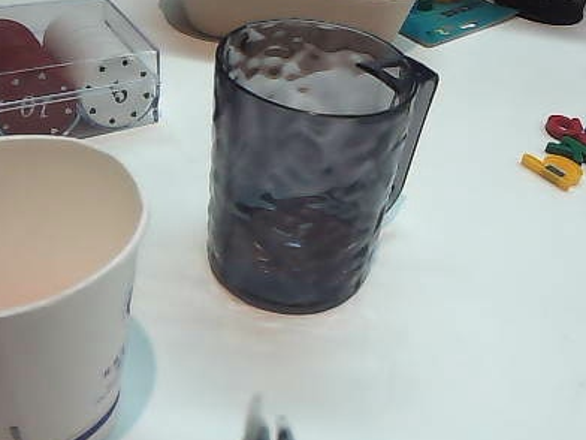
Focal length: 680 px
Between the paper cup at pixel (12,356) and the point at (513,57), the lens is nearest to the paper cup at pixel (12,356).
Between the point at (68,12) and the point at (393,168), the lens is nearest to the point at (393,168).
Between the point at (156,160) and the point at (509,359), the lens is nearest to the point at (509,359).
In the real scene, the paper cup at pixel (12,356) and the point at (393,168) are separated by 0.146 metres, point to point.
